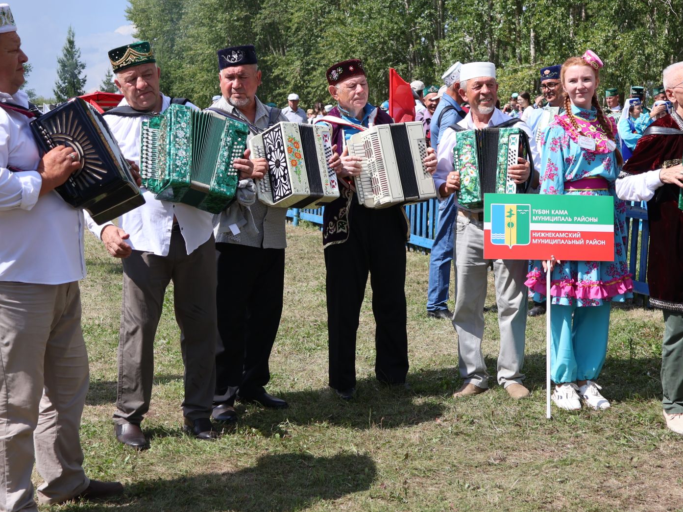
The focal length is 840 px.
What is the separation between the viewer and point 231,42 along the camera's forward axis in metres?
48.7

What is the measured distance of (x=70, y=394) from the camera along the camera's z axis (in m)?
4.18

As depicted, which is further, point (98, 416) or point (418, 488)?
point (98, 416)

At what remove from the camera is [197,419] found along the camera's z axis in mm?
5310

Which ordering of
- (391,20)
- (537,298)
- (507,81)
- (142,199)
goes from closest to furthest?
1. (142,199)
2. (537,298)
3. (507,81)
4. (391,20)

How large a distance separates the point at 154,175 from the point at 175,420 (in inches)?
73.0

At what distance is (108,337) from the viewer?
817cm

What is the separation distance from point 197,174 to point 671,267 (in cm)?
287

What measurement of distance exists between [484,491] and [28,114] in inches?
115

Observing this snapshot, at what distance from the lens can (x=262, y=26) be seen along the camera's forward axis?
4585cm

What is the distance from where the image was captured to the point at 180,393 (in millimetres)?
6333

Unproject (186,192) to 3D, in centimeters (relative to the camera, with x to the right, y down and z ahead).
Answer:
(-88, -36, 489)

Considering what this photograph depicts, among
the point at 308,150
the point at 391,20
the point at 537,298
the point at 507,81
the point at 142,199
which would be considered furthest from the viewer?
the point at 391,20

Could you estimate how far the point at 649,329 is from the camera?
7.55 meters

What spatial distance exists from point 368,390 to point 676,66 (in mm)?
3084

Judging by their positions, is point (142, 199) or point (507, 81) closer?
point (142, 199)

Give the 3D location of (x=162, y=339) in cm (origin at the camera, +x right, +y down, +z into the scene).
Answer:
(-170, 79, 810)

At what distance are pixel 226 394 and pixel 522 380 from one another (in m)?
2.15

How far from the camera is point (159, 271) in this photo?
198 inches

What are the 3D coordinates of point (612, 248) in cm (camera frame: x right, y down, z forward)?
(177, -5, 542)

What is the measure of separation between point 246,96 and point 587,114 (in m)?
2.21

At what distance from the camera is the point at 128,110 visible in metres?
4.96

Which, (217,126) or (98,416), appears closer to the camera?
(217,126)
